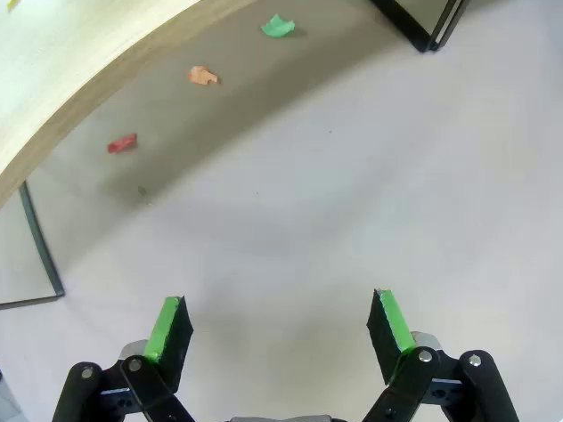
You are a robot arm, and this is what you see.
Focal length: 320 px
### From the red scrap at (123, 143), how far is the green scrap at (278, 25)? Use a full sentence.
The distance separating the red scrap at (123, 143) and the green scrap at (278, 25) is roughly 17.0 cm.

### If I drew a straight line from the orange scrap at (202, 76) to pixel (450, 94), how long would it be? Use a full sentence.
As the crow flies, the orange scrap at (202, 76) to pixel (450, 94) is 20.9 cm.

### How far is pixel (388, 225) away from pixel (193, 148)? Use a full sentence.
Measured in 3D, the distance from pixel (388, 225) to pixel (193, 148) is 16.1 cm.

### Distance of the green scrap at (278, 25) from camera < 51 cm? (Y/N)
Y

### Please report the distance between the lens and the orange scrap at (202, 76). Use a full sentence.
The orange scrap at (202, 76) is at a depth of 25.3 cm.

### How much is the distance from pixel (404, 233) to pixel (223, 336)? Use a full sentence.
The Euclidean distance from pixel (404, 233) to pixel (223, 336) measures 15.7 cm.

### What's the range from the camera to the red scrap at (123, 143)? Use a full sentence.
From where the picture was taken, the red scrap at (123, 143) is about 25.5 cm away.

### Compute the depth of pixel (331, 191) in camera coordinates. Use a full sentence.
Pixel (331, 191) appears at a camera distance of 23.3 cm.

